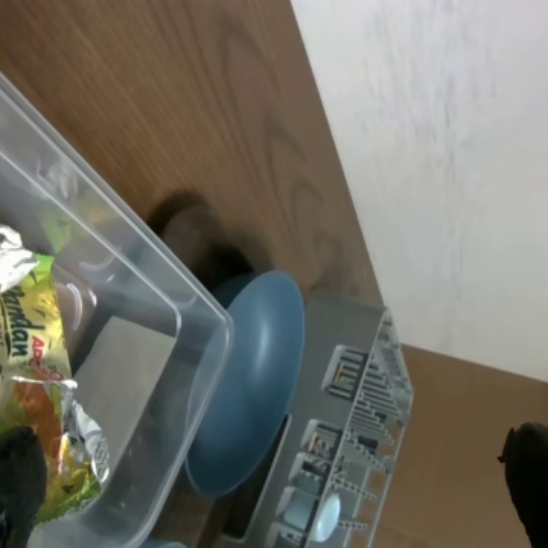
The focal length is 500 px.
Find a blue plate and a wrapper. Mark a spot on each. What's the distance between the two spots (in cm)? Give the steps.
Blue plate: pixel (262, 299), depth ≈ 47.8 cm
Wrapper: pixel (15, 329), depth ≈ 23.9 cm
Difference in the image plane ≈ 11.6 cm
Depth difference = 47.8 − 23.9 = 23.9 cm
Distance = √(difference in the image plane² + depth difference²) = √(11.6² + 23.9²) = 26.6 cm
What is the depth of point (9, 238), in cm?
22.0
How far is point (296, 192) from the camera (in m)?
0.555
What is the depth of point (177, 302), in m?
0.270
